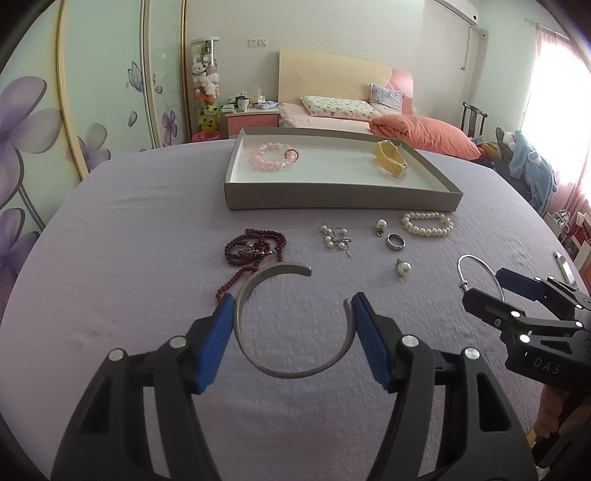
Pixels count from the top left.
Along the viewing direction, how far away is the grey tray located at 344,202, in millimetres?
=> 254
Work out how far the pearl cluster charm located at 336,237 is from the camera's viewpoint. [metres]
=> 0.227
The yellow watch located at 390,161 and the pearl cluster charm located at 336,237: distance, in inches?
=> 7.7
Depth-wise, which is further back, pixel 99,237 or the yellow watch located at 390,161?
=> yellow watch located at 390,161
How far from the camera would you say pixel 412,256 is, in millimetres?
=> 216
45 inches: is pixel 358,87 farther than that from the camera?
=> yes
